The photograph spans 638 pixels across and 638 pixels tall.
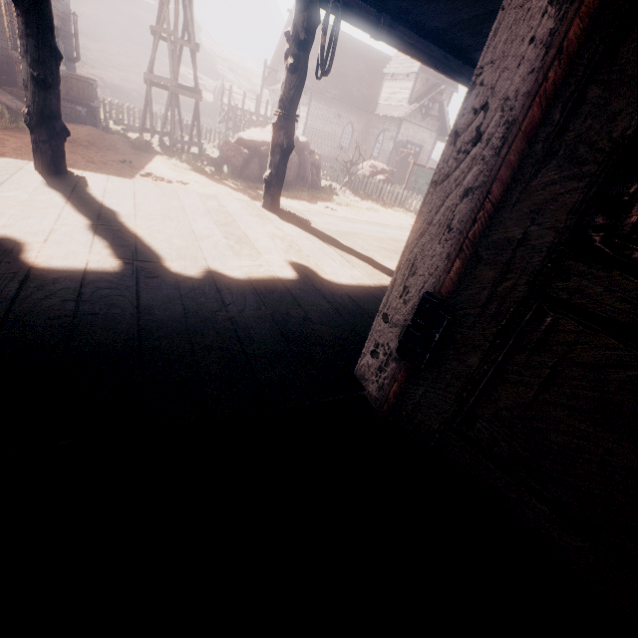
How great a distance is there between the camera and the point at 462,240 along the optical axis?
44.3 inches

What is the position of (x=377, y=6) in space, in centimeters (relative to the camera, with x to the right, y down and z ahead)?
(77, -412, 420)

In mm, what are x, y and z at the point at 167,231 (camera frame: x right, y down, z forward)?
(-1350, -780, 2852)

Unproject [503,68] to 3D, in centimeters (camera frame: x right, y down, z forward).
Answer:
(58, -79, 101)

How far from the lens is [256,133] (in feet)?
38.9

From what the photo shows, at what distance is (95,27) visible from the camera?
1485 inches

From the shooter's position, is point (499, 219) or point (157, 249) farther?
point (157, 249)

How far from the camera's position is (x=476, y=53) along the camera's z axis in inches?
190

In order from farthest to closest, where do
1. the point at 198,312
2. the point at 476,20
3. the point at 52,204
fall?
the point at 476,20
the point at 52,204
the point at 198,312

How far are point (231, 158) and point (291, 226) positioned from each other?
8865mm

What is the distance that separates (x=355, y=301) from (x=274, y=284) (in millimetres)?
665

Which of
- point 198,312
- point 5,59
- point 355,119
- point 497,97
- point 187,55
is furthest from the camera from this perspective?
point 187,55

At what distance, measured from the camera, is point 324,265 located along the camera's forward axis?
314 cm

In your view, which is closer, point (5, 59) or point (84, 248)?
point (84, 248)

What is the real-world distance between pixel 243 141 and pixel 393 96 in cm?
2005

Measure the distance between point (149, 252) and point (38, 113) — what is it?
2212 mm

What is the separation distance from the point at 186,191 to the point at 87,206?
162 centimetres

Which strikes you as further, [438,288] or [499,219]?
[438,288]

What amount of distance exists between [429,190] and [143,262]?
1.89 metres

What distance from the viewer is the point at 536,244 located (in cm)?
99

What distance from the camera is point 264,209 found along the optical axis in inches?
177

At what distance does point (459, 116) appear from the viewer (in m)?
1.15

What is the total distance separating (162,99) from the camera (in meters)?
31.0
